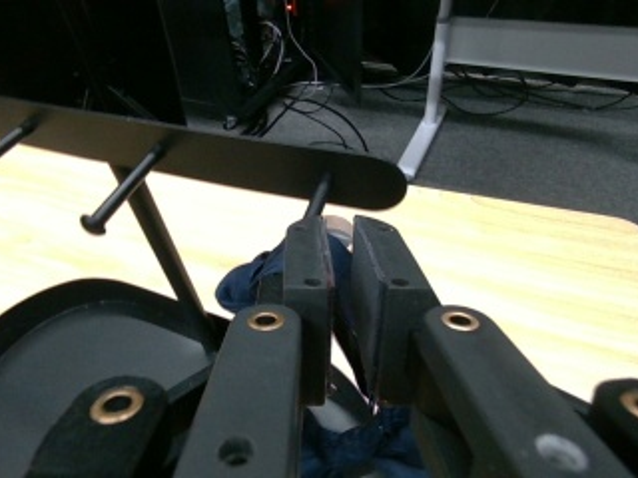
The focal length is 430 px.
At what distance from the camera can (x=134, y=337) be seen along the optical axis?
315 mm

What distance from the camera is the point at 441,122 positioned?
5.221 feet

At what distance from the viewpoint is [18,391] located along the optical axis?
0.958 feet

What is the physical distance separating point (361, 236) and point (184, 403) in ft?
0.172

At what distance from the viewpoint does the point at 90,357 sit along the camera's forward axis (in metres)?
0.306

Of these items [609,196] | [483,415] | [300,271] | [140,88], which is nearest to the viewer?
[483,415]

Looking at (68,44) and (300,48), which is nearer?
(68,44)

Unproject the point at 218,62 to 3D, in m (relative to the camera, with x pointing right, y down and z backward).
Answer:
(-0.352, -0.617, -1.496)

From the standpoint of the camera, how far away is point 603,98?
161.8 cm

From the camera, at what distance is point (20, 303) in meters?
0.311

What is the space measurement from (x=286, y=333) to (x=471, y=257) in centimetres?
30.7

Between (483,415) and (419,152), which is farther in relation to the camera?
(419,152)

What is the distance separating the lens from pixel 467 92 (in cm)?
172.9

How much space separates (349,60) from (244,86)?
0.407m

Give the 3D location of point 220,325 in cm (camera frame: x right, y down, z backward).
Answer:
(-6.6, 5.8, -28.8)

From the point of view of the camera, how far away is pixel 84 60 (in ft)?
4.381

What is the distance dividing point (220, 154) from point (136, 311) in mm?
224

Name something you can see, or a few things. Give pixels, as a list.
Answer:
- blue cloth (250, 281)
